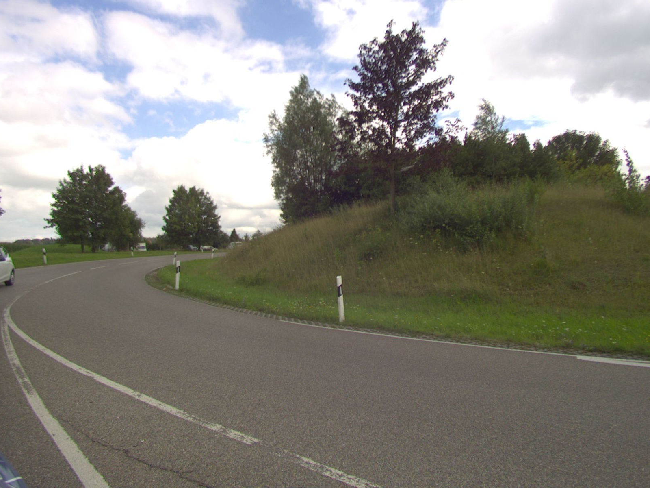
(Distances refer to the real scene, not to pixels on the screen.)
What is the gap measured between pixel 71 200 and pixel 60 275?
3063cm

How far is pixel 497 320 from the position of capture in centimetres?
977

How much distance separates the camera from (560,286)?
11.5 metres

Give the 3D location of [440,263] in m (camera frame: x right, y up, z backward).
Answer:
(3.76, -0.62, -13.54)

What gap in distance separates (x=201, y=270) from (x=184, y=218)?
39467 mm

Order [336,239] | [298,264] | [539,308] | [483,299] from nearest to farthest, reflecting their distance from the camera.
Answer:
[539,308] → [483,299] → [298,264] → [336,239]

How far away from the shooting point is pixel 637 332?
869 centimetres

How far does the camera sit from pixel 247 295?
14193 mm

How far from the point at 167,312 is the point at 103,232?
144 ft

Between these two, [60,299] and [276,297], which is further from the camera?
[276,297]

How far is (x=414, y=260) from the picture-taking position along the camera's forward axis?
45.7 feet

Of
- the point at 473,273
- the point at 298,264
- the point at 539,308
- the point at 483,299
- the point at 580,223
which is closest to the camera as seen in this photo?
the point at 539,308

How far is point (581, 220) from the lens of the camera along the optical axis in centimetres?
1469

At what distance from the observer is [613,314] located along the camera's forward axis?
10.0m

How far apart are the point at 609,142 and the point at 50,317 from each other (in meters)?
48.2

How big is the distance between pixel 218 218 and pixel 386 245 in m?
60.7

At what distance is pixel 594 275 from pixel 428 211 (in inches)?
212

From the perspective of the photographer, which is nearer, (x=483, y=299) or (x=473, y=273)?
(x=483, y=299)

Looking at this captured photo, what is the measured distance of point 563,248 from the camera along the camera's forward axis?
43.0 ft

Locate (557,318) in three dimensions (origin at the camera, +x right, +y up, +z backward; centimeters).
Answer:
(552, -172, -998)

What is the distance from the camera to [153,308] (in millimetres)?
10381

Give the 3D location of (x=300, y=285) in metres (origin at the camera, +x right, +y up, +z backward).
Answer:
(-0.96, -1.53, -15.34)

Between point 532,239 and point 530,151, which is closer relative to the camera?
point 532,239
